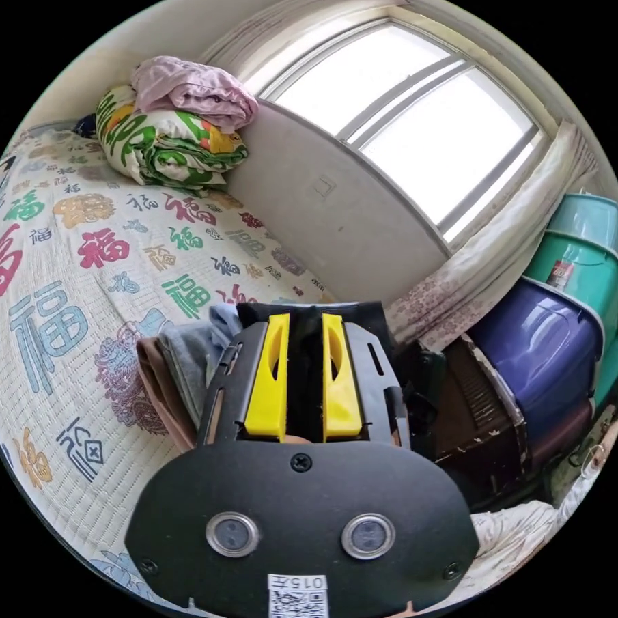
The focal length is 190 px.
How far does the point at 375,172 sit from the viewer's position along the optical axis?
1044mm

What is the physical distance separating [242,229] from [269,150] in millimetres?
675

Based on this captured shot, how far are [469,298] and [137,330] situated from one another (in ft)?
4.761

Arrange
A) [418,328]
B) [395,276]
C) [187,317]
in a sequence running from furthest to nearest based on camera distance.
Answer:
[395,276] > [418,328] > [187,317]

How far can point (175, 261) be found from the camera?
1.890 feet

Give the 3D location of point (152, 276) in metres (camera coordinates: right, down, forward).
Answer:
(-0.475, -0.100, 0.465)

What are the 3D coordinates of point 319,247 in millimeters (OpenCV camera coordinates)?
(75, -441, 1341)

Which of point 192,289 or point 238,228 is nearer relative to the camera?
point 192,289

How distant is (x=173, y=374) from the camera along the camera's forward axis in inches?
9.76

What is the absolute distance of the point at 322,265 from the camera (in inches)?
54.52

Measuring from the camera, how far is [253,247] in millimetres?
1072

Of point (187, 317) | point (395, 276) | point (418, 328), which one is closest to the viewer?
point (187, 317)

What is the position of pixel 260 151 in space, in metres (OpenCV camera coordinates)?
(-0.360, -1.187, 1.141)

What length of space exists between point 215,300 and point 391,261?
44.59 inches

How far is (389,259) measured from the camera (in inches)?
48.81

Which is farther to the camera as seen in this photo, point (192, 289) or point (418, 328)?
point (418, 328)

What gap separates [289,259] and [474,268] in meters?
1.156

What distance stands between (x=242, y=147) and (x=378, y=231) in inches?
47.02

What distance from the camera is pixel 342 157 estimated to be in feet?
3.453

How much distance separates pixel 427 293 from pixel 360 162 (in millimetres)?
951

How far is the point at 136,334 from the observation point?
1.089 feet

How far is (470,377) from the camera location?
0.661 metres

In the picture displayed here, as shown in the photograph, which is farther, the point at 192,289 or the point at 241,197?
the point at 241,197
